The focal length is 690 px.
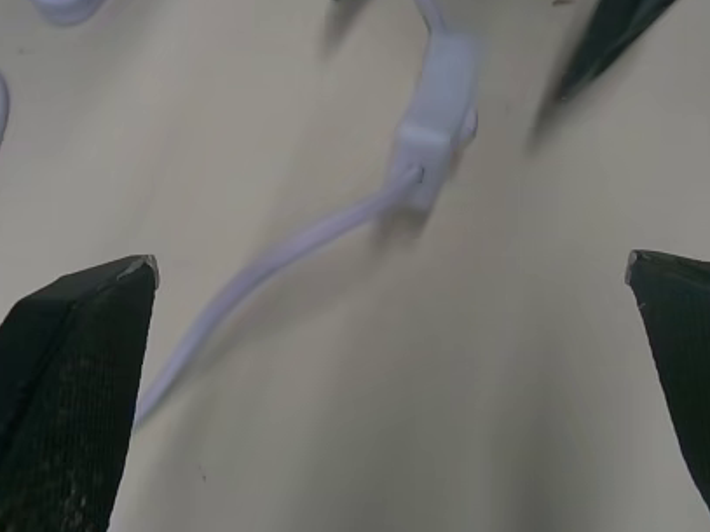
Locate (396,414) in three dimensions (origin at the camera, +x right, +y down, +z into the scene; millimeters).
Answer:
(11, 37, 178)

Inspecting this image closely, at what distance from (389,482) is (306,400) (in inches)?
1.17

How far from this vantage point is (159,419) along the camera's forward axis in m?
0.186

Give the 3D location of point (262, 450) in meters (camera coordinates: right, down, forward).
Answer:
(-0.024, 0.047, 0.180)

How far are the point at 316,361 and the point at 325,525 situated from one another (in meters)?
0.041

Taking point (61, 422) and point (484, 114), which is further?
point (484, 114)

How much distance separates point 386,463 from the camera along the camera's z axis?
0.174 meters

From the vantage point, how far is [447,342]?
0.601 ft

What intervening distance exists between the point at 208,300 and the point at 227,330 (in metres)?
0.011

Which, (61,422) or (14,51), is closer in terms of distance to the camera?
(61,422)

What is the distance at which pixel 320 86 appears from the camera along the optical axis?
0.725ft

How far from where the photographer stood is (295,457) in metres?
0.178

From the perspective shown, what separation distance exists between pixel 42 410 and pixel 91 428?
0.49 inches

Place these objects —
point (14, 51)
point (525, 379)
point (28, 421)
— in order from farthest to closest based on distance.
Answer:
point (14, 51) > point (525, 379) > point (28, 421)

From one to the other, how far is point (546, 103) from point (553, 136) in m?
0.012

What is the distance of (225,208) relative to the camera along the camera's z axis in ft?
0.679

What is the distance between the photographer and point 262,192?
208 millimetres

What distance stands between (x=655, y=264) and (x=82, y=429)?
0.077m

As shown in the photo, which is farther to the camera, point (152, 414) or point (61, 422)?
point (152, 414)

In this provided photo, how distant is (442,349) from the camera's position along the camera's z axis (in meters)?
0.183

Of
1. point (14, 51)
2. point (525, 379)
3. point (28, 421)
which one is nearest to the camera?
point (28, 421)

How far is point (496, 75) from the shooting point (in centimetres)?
21.2

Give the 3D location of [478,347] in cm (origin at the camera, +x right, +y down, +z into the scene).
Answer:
(3.2, 2.1, 18.1)
